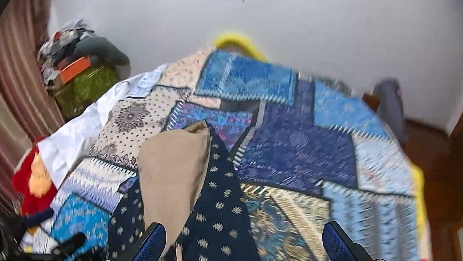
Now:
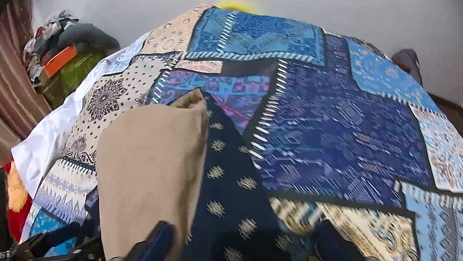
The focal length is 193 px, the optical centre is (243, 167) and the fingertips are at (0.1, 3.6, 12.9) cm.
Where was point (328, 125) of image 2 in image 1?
[279, 148]
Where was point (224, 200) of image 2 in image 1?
[217, 181]
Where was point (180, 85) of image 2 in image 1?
[190, 115]
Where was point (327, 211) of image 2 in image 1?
[269, 190]
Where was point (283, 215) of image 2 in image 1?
[245, 190]
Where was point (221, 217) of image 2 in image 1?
[215, 188]
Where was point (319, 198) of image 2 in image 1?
[265, 184]
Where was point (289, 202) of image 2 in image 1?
[249, 185]
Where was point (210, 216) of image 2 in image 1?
[210, 188]
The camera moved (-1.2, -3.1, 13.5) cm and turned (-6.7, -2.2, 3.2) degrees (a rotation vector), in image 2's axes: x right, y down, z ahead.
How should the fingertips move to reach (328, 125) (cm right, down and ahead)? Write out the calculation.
Same point in image 1: (279, 148)
Lens distortion: too large to triangulate
Depth by eye ≈ 17.5 cm
Right of the camera ≈ 8.4 cm
Down from the camera ≈ -4.2 cm
Offset = (right, down, depth) - fingertips = (8.4, -4.2, 17.5) - (0.1, 3.6, 12.9) = (8.3, -7.8, 4.6) cm
Between the fingers? no
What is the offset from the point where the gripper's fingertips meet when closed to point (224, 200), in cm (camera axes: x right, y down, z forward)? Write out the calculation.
Same point in image 1: (217, 181)
Lens distortion: small
With the camera's turn undone = (217, 181) rotated by (6.7, 2.2, -3.2) degrees = (225, 160)
Shift in y = 160 - 200 = -40 px
Pixels from centre = 160 - 167 = -7 px
Depth = (focal length × move down - pixels from centre × move ahead) / shift = (193 × (-3.1) - (-7) × 13.5) / (-40) = (-598.3 - (-94.5)) / (-40) = -503.8 / (-40) = 12.6 cm
Right of the camera = (x - centre x) × depth / focal length = (224 - 243) × 12.6 / 193 = -1.2 cm
Down from the camera = (y - centre y) × depth / focal length = (200 - 167) × 12.6 / 193 = 2.2 cm
Offset = (right, down, depth) - fingertips = (-1.2, 2.2, 12.6) - (0.1, 3.6, 12.9) = (-1.3, -1.4, -0.3) cm
Between the fingers? maybe
